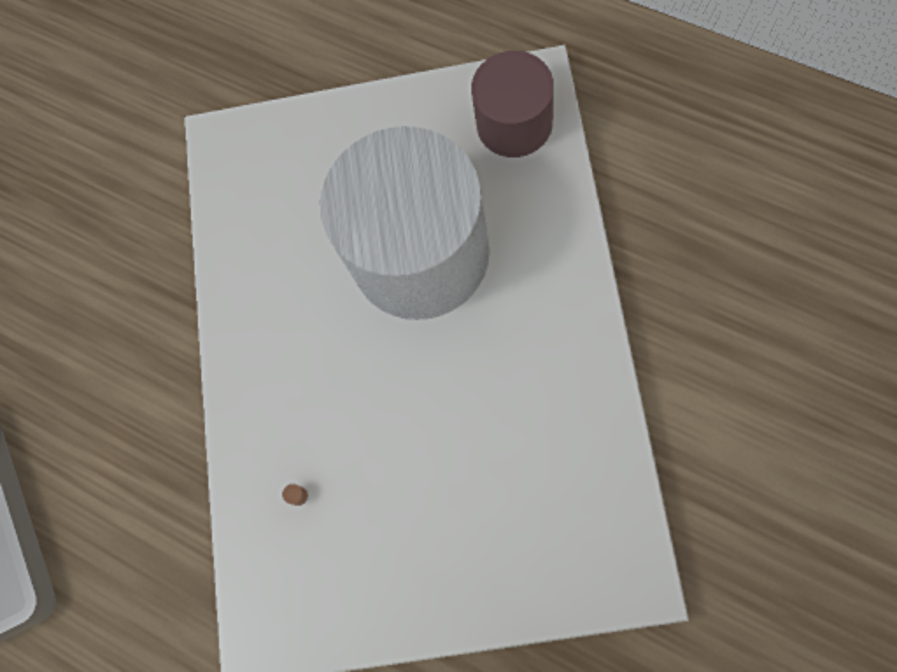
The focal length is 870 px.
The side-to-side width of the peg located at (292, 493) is 6 millimetres.
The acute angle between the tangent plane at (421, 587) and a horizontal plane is 0°.
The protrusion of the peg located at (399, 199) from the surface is 43 millimetres.
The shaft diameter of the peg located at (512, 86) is 27 millimetres.
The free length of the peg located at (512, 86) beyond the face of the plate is 23 millimetres.
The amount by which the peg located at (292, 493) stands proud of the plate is 7 millimetres.
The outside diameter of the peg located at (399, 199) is 47 millimetres.
